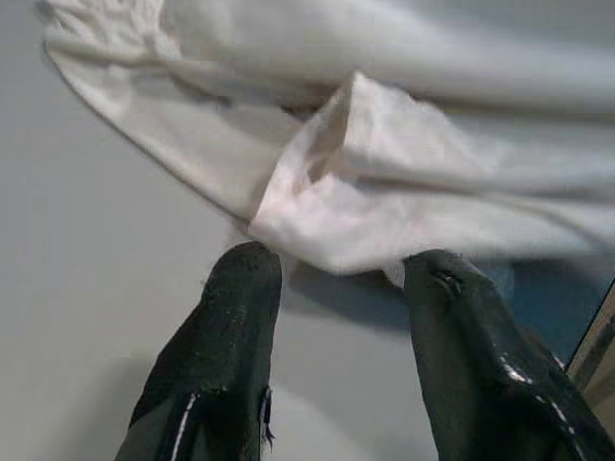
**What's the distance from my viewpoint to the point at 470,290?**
7.3 cm

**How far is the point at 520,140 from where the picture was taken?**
19.0 cm

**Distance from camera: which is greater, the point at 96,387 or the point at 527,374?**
the point at 96,387

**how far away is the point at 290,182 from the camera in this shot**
19.6 cm

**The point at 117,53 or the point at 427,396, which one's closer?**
the point at 427,396

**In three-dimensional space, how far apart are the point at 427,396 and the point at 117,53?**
34.6 cm

